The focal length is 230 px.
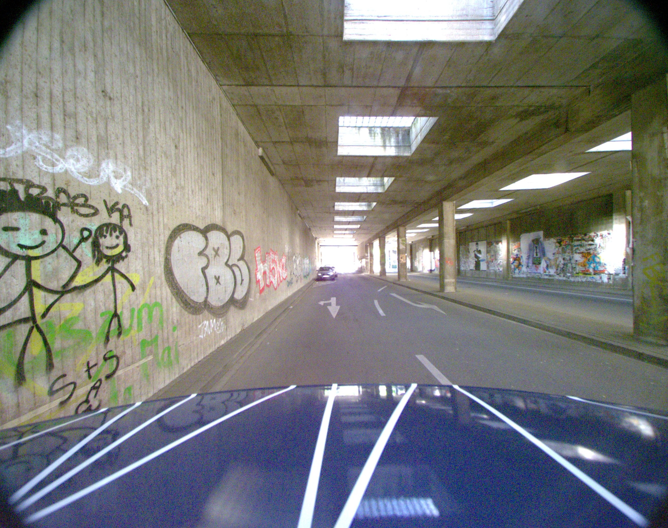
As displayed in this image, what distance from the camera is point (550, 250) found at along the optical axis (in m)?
14.4

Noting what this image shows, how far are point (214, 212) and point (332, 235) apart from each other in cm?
2352

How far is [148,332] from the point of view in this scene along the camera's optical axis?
2693 mm

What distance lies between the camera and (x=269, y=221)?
7.99 metres

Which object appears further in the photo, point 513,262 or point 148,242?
point 513,262

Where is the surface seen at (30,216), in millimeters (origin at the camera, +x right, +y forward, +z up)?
(-2184, 1679, 360)

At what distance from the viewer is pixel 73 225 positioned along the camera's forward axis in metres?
1.92

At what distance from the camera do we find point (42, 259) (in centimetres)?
172

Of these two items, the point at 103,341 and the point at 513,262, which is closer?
the point at 103,341

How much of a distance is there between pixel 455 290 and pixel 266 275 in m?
10.3

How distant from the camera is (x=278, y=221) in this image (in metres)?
9.33

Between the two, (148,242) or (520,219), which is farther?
(520,219)

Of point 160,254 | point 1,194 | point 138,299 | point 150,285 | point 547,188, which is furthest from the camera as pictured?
point 547,188

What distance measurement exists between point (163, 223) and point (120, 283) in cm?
95

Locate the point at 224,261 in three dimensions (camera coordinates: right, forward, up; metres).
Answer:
(-2.15, 4.55, 0.09)

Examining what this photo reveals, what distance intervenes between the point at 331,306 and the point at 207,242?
6.06m

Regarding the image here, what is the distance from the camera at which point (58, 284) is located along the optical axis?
1.81m

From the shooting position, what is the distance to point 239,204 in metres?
5.40

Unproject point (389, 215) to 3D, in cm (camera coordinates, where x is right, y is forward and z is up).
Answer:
(374, 1612, 347)

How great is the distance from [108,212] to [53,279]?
765 millimetres

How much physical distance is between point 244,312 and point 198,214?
263cm

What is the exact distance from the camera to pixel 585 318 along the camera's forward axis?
6349 mm

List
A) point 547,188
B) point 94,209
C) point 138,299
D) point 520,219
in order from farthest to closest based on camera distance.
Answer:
point 520,219 > point 547,188 > point 138,299 > point 94,209
